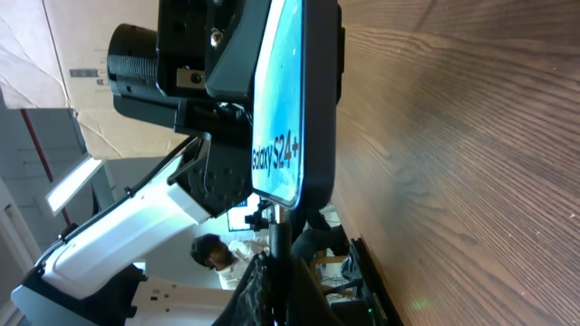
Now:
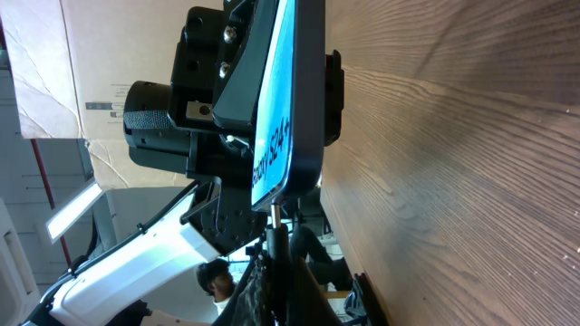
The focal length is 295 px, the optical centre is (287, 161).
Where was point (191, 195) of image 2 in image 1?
[179, 157]
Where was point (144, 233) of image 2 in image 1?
[132, 196]
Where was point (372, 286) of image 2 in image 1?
[369, 250]
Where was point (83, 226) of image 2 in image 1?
[84, 199]
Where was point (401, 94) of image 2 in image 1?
[401, 51]
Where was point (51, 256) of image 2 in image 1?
[54, 228]
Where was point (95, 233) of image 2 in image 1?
[96, 205]
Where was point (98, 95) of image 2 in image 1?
[82, 61]
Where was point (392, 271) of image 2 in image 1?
[389, 235]
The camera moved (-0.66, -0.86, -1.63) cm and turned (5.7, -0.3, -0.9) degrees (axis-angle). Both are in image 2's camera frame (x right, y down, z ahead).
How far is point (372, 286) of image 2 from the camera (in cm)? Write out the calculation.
Same point in image 1: (369, 250)
Lens distortion: small
Without the rotation = (369, 250) rotated by (-5.7, 0.3, 0.9) degrees = (372, 285)
Disparity in y = 285 − 286 = -1 px, too small to triangulate
Estimated depth ≈ 48.9 cm
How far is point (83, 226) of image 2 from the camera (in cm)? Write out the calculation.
Same point in image 1: (84, 199)
Lens distortion: small
Without the rotation = (84, 199) rotated by (-5.7, 0.3, 0.9) degrees = (82, 226)
Disparity in x = 82 − 83 = -1 px, too small to triangulate
Estimated depth ≈ 292.0 cm
